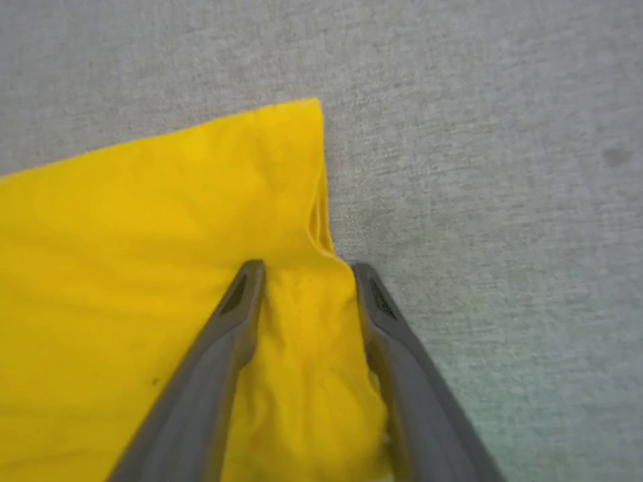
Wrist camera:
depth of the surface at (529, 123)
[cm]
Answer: ~9.3 centimeters
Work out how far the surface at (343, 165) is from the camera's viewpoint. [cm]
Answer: ~9.6 centimeters
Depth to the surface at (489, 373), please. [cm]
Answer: ~8.9 centimeters
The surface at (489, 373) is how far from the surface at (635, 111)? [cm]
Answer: ~8.0 centimeters
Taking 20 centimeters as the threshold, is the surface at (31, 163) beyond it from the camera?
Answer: No
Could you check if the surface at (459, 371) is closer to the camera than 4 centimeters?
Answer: No
